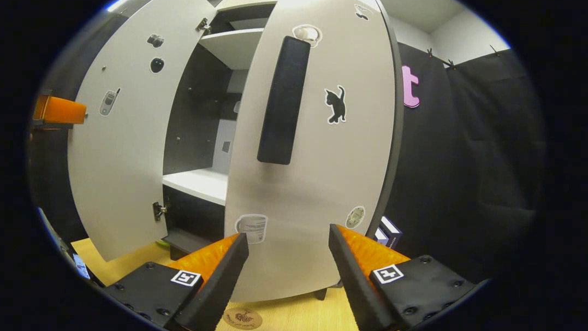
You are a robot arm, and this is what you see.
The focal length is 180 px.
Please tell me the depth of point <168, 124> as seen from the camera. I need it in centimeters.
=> 34.7 cm
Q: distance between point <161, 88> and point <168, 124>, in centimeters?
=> 11.2 cm
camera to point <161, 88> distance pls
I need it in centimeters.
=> 27.3 cm
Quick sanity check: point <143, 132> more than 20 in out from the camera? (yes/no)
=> No
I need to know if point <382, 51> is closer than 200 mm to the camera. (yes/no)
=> No
